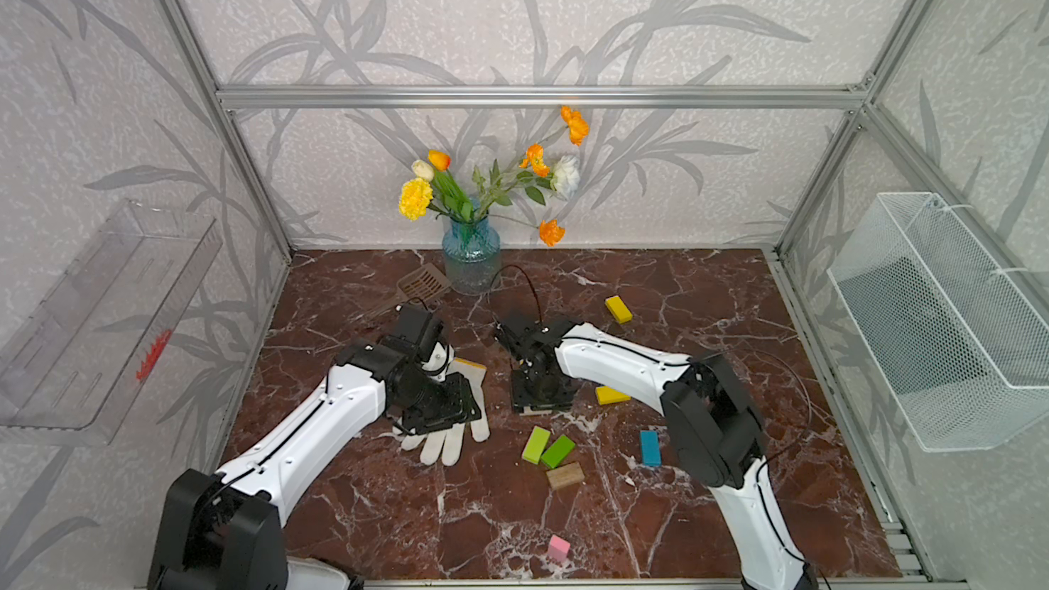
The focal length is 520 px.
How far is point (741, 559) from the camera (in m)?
0.664
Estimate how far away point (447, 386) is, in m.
0.755
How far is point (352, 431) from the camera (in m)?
0.552
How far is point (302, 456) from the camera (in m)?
0.478
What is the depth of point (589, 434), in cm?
94.2
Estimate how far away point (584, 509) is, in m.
0.855
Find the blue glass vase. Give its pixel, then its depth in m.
(479, 278), 1.168 m
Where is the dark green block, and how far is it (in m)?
(557, 454), 0.907 m
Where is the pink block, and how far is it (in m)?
(558, 547), 0.768 m
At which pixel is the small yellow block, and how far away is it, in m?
(614, 302), 1.127 m
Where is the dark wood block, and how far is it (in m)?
(569, 474), 0.882 m
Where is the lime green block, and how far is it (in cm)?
(538, 438), 92.5 cm
